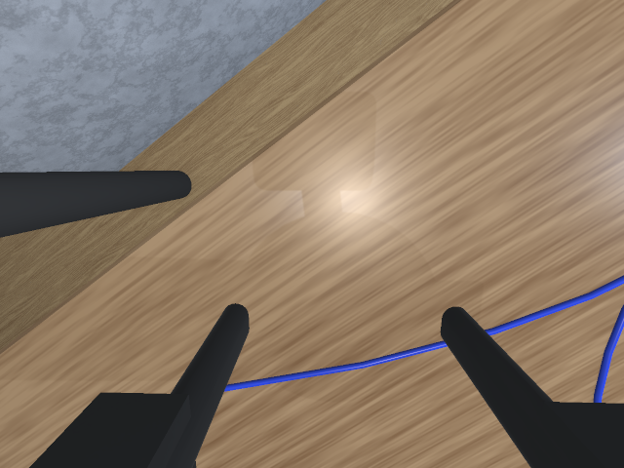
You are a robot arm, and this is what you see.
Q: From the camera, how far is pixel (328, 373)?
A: 149 mm
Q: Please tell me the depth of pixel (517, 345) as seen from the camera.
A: 147 mm
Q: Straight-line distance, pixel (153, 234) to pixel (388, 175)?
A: 107 mm
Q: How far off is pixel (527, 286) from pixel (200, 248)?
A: 149 mm
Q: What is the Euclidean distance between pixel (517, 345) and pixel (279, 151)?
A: 142 mm
